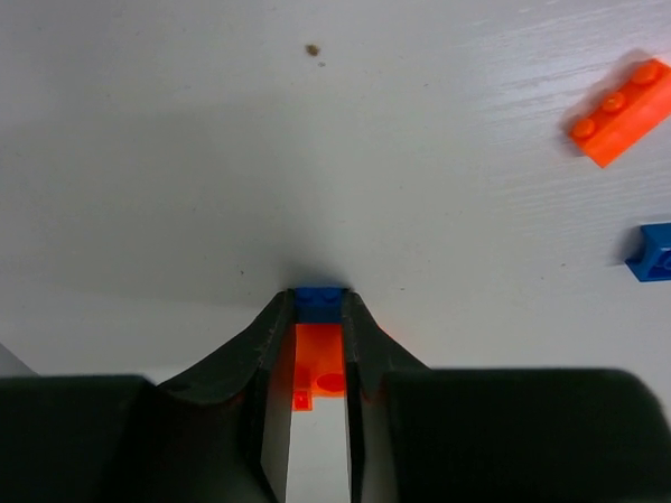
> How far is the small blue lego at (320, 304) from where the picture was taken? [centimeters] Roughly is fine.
I'd estimate 14 centimeters.
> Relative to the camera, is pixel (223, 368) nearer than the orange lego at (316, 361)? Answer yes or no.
yes
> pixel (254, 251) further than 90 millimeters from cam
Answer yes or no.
yes
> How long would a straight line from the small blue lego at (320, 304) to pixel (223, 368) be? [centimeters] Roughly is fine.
Somewhere around 6 centimeters.
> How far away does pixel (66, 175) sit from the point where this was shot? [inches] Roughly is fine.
Close to 5 inches.
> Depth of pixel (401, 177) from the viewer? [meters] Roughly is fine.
It's 0.12 meters away.
